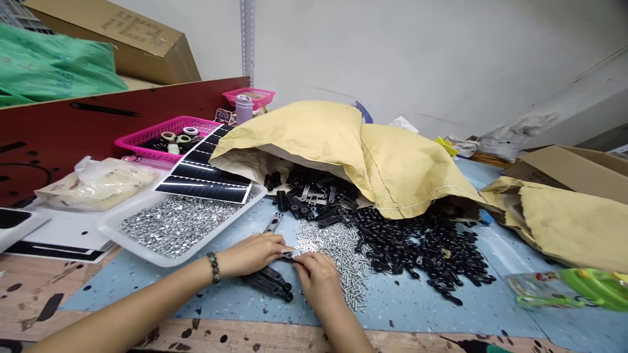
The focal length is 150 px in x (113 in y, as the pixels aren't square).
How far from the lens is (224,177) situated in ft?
1.30

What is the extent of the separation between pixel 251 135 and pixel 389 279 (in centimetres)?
56.4

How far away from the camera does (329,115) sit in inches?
22.35

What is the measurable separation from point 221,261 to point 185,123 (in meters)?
0.61

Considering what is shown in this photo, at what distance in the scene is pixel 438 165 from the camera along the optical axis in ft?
1.71

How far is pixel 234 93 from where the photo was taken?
2.424 ft

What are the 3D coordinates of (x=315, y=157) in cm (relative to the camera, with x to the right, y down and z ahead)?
(1.7, -7.9, 46.6)

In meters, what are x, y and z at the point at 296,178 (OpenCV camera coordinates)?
(-0.045, 0.008, 0.511)

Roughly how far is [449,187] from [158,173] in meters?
0.73

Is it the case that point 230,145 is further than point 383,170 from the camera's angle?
No

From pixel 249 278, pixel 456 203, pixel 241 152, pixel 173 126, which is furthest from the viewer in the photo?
pixel 456 203

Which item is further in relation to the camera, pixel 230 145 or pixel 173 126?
pixel 173 126

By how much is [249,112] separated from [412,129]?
1.12 m

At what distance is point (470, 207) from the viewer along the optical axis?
2.010ft

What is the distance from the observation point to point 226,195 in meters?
0.37

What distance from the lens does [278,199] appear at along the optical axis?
16.56 inches

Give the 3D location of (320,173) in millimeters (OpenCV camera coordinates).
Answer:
(39, -17, 535)

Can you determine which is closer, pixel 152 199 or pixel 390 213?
pixel 152 199

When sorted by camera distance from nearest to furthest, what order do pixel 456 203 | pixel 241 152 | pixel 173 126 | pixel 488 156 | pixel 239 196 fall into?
pixel 239 196 < pixel 241 152 < pixel 173 126 < pixel 456 203 < pixel 488 156

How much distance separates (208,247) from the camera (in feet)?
1.03

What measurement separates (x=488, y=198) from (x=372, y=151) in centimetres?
73.8

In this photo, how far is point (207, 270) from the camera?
212mm

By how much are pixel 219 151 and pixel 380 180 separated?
50.3 cm
